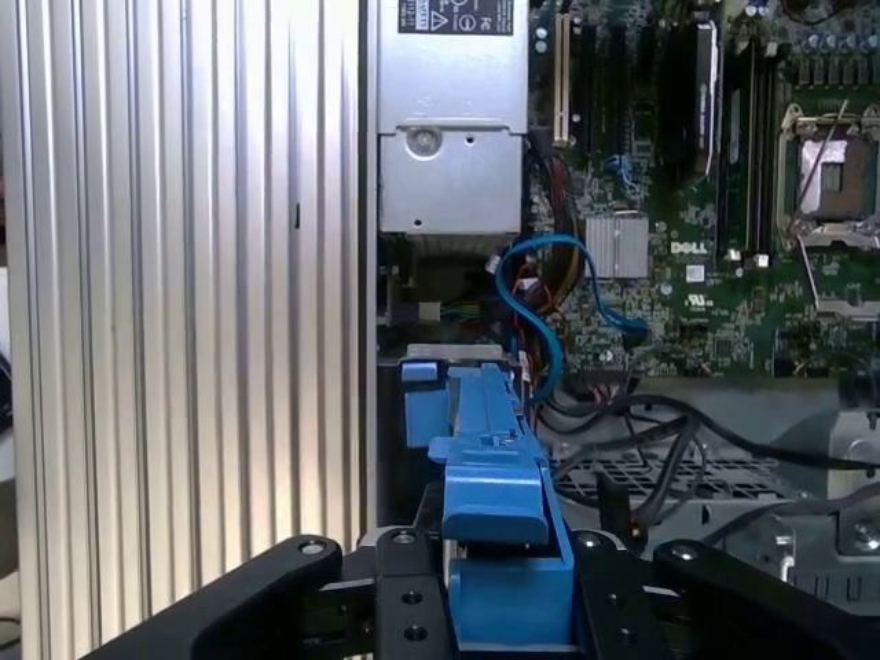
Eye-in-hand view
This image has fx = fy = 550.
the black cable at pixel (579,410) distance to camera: 15.1in
